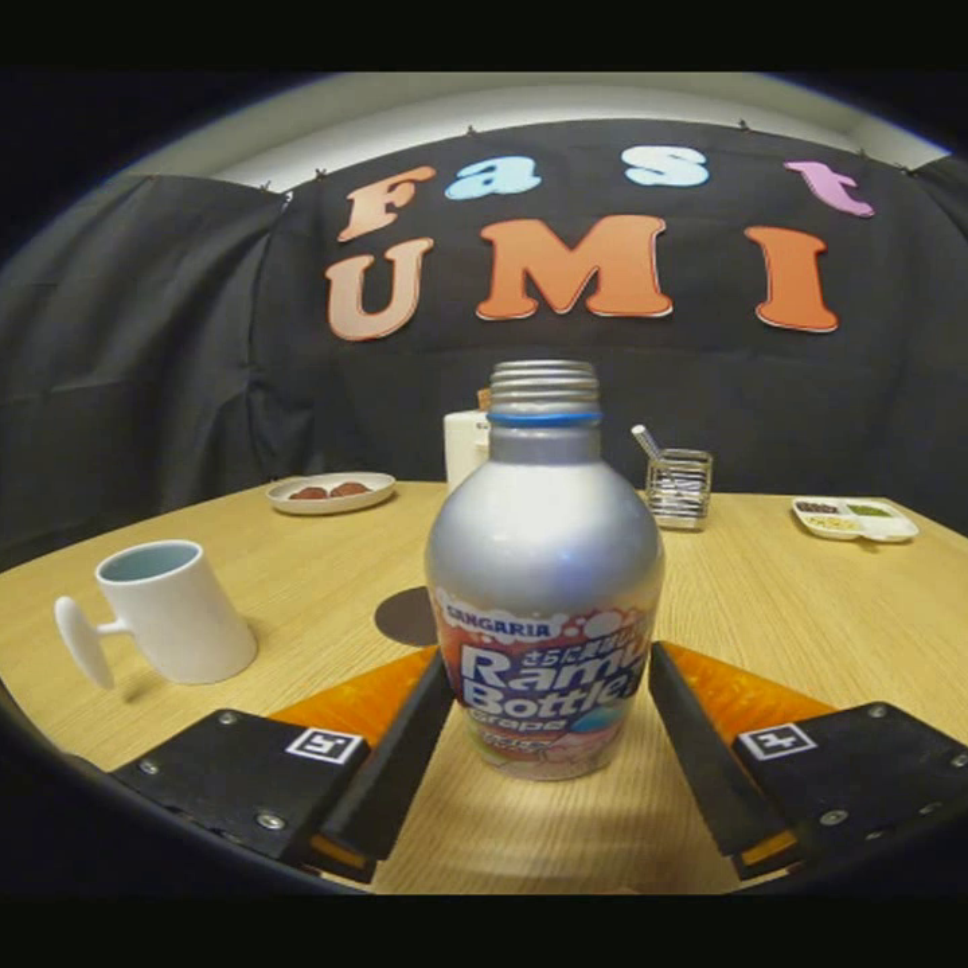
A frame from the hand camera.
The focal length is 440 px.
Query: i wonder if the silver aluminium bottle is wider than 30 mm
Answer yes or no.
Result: Yes
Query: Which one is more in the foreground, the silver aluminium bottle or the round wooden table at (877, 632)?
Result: The silver aluminium bottle
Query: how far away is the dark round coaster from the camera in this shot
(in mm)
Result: 276 mm
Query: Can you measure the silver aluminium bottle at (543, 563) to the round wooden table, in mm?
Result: 278 mm
